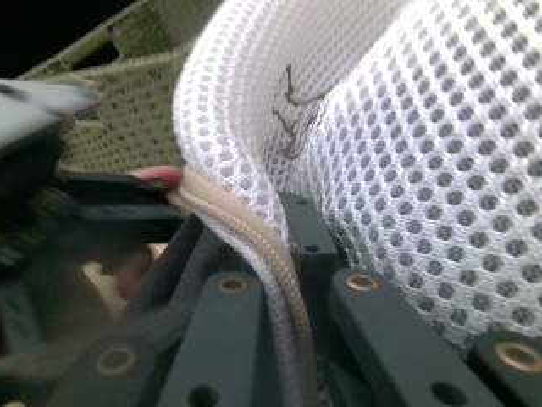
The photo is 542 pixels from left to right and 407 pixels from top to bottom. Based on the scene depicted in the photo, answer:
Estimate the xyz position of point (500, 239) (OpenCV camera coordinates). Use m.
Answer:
(0.055, 0.009, 0.092)

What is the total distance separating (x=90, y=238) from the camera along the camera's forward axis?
0.161 meters

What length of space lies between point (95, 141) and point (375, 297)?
37.0 cm

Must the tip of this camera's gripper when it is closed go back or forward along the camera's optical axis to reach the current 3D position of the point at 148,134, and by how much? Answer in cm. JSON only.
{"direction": "forward", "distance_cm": 16.7}

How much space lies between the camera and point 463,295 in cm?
9.4

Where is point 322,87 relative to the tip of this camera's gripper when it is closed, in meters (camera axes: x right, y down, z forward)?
(0.023, -0.058, 0.054)

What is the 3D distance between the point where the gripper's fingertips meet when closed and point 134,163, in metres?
0.263

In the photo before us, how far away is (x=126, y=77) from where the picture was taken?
0.240 meters

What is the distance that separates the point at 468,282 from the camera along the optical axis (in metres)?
0.094

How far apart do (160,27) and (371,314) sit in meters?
0.624

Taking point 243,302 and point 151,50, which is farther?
point 151,50

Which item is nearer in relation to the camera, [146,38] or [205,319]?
[205,319]

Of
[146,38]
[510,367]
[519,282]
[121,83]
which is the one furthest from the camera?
[146,38]

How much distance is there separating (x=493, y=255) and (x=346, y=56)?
0.110 metres

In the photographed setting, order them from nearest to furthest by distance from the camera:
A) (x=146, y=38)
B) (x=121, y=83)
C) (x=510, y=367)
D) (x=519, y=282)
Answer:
(x=510, y=367) < (x=519, y=282) < (x=121, y=83) < (x=146, y=38)

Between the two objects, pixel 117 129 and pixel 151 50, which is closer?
pixel 117 129

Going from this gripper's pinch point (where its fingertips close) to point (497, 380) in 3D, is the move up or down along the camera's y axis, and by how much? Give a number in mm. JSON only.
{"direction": "down", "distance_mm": 20}

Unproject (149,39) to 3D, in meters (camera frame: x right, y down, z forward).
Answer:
(-0.192, -0.259, 0.568)

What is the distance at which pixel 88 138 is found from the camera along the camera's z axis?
14.70 inches

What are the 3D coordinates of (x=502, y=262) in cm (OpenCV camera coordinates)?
(5.5, 1.4, 9.1)

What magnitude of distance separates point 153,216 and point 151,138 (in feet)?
0.387

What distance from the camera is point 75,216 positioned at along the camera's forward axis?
0.521 feet

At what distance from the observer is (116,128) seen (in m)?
0.310

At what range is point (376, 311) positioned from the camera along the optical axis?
0.065 metres

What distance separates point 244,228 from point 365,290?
30mm

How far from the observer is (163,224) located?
18.5 centimetres

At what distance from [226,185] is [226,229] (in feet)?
0.039
